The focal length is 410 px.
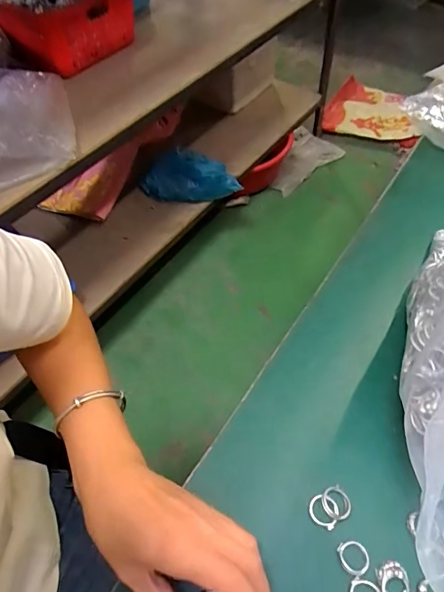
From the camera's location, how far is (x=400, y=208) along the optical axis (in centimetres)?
48.7

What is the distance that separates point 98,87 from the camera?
90.9cm

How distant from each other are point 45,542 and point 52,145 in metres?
0.621

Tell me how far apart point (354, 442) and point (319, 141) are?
1450 mm

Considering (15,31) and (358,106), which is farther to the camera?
(358,106)

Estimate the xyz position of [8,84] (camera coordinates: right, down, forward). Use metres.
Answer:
(-0.457, -0.453, 0.872)

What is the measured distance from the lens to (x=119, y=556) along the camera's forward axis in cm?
25.8

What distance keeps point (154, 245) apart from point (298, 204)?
0.570 meters

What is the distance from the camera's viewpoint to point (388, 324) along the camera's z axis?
0.400 meters

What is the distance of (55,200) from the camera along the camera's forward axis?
1222mm

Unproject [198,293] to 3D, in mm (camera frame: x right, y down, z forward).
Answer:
(-76, -7, 1305)

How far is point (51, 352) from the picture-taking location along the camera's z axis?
1.122 ft

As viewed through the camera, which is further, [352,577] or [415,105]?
[415,105]

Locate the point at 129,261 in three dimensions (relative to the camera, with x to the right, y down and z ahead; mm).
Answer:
(-261, -98, 1142)

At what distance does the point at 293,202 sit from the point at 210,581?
132.4 cm

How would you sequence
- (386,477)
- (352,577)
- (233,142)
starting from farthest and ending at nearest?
(233,142) → (386,477) → (352,577)

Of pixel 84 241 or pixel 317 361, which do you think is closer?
pixel 317 361

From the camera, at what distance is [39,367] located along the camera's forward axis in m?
0.342

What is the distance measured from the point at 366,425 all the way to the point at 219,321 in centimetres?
92.0

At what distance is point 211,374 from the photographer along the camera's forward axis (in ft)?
3.740

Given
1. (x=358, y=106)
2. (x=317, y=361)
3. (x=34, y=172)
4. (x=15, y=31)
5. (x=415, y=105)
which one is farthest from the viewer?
(x=358, y=106)

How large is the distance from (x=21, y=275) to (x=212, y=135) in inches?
45.92

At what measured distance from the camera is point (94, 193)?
1.316m
